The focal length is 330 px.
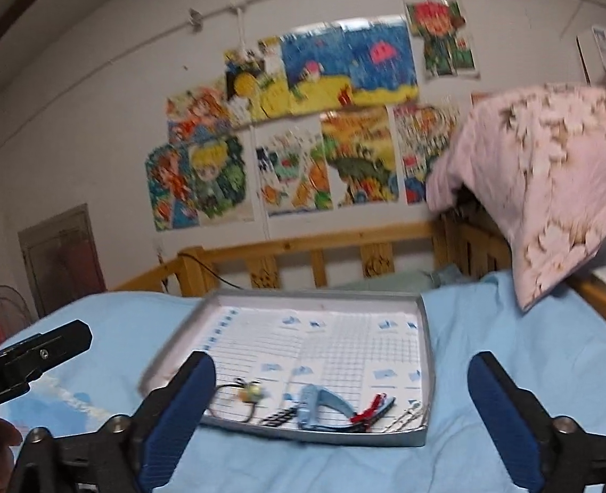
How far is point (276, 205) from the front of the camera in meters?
1.293

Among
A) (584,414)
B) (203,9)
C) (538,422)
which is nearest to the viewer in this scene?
(538,422)

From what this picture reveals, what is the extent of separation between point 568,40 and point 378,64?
36.26 inches

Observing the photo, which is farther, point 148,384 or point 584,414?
point 148,384

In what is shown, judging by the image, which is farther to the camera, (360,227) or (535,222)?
(360,227)

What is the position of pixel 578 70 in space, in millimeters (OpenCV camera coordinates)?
(1164, -812, 893)

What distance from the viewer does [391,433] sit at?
0.257 meters

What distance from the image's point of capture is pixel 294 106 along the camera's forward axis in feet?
3.929

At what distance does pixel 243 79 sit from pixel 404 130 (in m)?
0.679

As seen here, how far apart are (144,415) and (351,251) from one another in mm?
1189

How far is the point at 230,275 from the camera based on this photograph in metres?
1.358

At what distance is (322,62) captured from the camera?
1.139m

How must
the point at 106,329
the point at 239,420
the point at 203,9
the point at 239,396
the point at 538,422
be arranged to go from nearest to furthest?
the point at 538,422
the point at 239,420
the point at 239,396
the point at 106,329
the point at 203,9

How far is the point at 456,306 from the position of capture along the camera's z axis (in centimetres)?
44.5

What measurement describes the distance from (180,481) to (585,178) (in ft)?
2.132

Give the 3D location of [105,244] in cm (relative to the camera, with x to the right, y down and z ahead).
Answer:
(-106.1, -2.3, 152.6)

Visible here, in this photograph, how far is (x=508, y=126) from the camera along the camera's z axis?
1.583ft

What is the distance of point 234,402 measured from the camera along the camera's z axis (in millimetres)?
360

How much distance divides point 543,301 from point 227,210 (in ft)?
3.923

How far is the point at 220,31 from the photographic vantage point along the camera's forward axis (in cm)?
118.9

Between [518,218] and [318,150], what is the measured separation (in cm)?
89.1

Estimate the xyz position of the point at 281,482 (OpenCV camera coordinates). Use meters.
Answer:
(-0.026, 0.213, 0.243)
